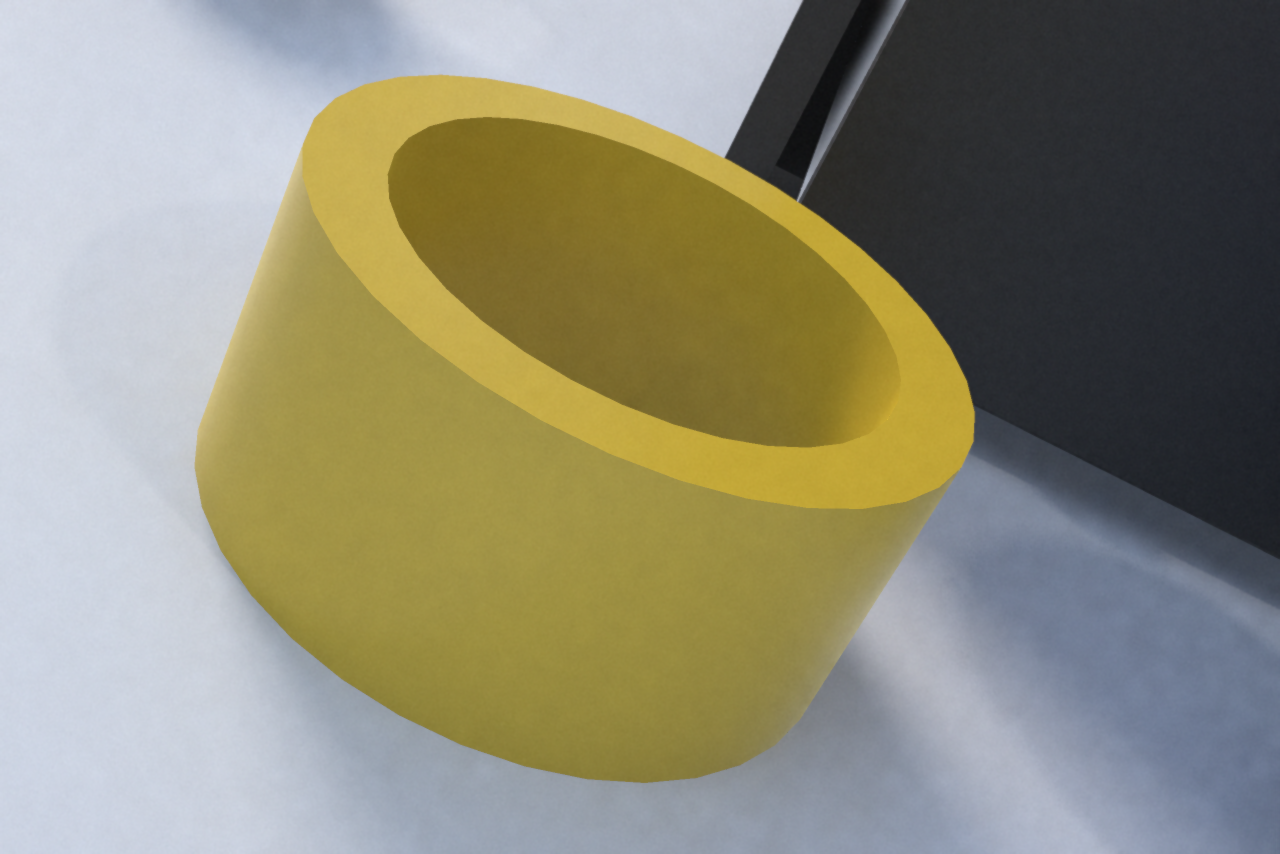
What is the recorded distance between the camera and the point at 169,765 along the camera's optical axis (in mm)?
211

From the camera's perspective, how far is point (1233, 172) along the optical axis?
0.32 meters

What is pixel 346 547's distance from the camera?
0.23 metres

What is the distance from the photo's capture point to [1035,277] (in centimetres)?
33.3

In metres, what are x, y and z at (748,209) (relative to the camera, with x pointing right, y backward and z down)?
(0.017, -0.285, -0.034)

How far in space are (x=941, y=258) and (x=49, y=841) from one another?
0.20 m

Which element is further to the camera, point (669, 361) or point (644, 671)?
point (669, 361)

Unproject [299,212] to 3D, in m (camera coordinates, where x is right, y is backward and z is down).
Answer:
(-0.043, -0.231, -0.027)

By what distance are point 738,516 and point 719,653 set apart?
0.02 meters

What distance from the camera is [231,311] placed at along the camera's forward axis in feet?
0.95

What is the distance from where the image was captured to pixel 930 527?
1.078 ft

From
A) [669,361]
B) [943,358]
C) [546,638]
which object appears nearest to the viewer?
[546,638]

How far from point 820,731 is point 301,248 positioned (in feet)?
0.34

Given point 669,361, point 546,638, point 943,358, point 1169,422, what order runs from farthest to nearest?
point 1169,422, point 669,361, point 943,358, point 546,638

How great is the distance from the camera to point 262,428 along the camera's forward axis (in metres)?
0.23

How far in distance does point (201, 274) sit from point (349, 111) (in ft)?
0.18

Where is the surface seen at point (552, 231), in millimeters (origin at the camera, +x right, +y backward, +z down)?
(-14, -290, -31)

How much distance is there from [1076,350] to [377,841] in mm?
177

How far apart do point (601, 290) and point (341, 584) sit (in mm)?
85

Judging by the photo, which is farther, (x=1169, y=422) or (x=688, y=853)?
(x=1169, y=422)

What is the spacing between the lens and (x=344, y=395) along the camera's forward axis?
0.22m

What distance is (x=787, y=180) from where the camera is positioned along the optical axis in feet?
1.34
